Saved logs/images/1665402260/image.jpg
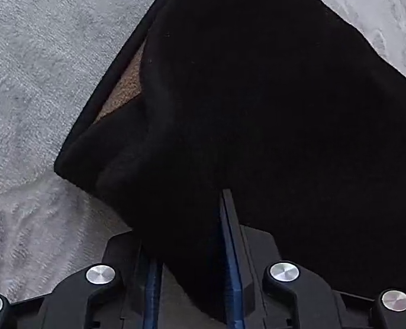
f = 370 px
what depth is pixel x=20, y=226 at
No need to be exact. Approximately 11 cm.
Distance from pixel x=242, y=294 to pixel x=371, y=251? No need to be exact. They're about 14 cm apart.
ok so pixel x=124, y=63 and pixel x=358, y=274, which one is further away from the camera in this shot Pixel x=358, y=274 is farther.
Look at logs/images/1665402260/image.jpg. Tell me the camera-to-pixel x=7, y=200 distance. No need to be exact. Pixel x=7, y=200 sits about 11 cm away.
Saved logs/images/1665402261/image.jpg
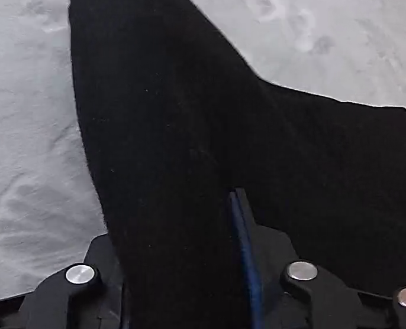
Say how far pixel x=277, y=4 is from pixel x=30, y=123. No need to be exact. About 31 cm, straight-line.
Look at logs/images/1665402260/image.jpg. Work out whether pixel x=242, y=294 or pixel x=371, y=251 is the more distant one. Pixel x=371, y=251 sits farther back.
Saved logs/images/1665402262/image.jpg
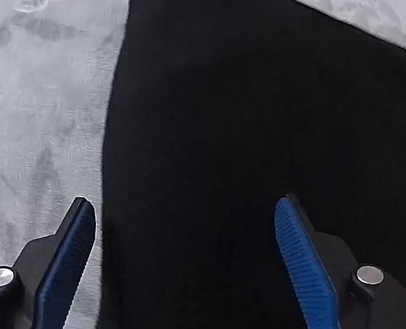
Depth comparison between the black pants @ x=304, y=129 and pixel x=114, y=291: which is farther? The black pants @ x=304, y=129 is farther.
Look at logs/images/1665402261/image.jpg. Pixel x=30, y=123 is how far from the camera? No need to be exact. Maybe 19 cm.
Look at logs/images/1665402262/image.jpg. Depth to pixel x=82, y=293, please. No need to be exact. About 17 cm.
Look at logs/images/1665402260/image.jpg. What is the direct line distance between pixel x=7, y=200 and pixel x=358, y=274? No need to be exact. About 17 cm apart.
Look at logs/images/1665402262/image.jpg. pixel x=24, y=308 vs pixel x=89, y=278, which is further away Pixel x=89, y=278 is further.
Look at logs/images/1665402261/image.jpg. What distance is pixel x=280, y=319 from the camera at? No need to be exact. Approximately 7 cm.
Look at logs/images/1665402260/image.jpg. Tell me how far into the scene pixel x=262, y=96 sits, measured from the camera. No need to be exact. Roughly 16 cm.
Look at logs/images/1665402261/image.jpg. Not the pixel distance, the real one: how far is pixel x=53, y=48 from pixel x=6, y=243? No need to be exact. Close to 12 cm.
